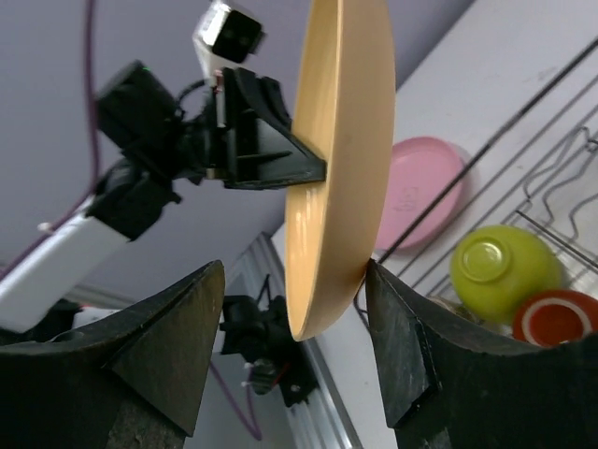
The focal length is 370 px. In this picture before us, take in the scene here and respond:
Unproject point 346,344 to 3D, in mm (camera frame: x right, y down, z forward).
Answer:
(61, 187, 564)

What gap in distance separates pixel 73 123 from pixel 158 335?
0.668 m

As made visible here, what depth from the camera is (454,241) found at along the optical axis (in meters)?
0.505

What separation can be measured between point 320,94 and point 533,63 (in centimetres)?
44.3

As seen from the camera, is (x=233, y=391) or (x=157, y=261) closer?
(x=233, y=391)

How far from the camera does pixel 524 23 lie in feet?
1.892

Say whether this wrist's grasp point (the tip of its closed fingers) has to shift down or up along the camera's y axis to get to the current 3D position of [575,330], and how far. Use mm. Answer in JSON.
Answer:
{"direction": "down", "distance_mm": 71}

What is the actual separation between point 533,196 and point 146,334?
19.45 inches

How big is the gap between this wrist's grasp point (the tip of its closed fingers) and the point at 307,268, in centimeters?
10.0

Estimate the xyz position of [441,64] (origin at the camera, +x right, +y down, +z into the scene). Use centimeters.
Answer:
(25.1, -29.4, 67.7)

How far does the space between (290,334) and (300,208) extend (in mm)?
393

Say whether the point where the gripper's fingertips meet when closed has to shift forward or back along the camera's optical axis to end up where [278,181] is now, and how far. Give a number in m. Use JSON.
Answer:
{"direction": "forward", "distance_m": 0.144}

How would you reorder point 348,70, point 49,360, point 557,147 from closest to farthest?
point 49,360 → point 348,70 → point 557,147

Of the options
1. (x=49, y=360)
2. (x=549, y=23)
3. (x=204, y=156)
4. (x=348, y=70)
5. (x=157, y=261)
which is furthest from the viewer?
(x=157, y=261)

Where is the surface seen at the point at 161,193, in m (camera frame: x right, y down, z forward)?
(-0.152, -0.031, 0.384)

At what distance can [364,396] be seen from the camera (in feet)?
1.656

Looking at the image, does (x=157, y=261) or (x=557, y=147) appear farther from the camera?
(x=157, y=261)

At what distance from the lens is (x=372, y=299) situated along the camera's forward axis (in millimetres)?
127

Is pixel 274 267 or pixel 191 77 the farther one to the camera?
pixel 274 267

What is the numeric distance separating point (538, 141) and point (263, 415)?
59.0 centimetres

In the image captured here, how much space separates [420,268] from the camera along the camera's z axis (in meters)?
0.526

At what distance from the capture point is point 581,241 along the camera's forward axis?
15.52 inches

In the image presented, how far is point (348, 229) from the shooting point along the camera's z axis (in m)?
0.123

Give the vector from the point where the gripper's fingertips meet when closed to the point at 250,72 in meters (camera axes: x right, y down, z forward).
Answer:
(-0.042, -0.147, 0.164)

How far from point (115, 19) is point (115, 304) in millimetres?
553

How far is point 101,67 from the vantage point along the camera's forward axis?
0.586 m

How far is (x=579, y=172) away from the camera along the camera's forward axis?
1.399 ft
